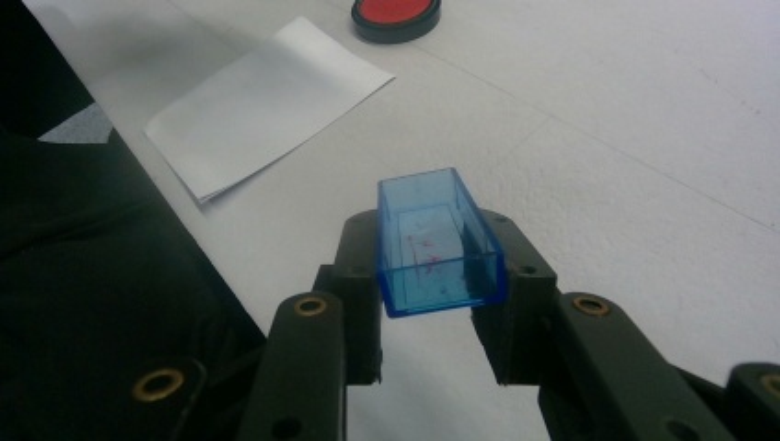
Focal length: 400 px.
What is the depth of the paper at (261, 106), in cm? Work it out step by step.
Physical size ≈ 14.6 cm
Edges: (173, 166), (344, 50)
Size in pixels = √((344 − 173)² + (166 − 50)²) = 207 px
Depth = focal length × physical size ÷ size in pixels = 400 × 14.6 ÷ 207 = 28.2 cm
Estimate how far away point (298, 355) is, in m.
0.060
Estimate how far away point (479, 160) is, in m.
0.228
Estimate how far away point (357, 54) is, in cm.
29.6
